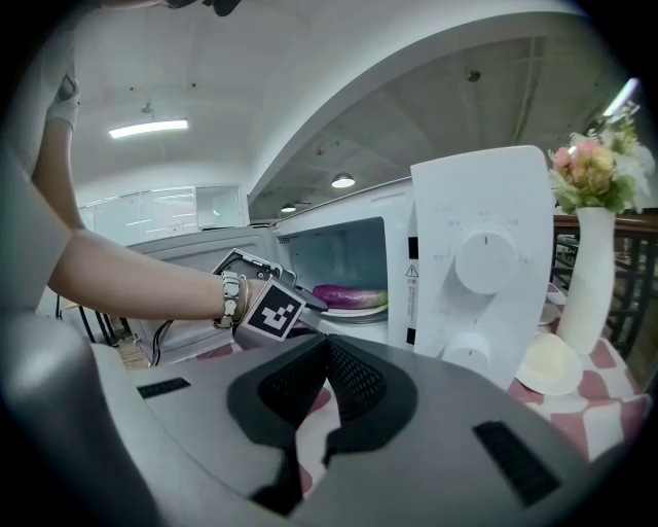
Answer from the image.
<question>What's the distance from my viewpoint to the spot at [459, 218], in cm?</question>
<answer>8.6 centimetres.</answer>
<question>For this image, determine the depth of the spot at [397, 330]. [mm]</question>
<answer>169 millimetres.</answer>
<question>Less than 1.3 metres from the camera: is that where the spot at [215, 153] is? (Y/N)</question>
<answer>N.</answer>
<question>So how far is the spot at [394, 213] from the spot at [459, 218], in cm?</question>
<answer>7.3 centimetres.</answer>
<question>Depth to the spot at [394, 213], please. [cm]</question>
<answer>15.2 centimetres.</answer>
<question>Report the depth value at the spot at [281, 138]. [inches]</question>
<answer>65.6 inches.</answer>
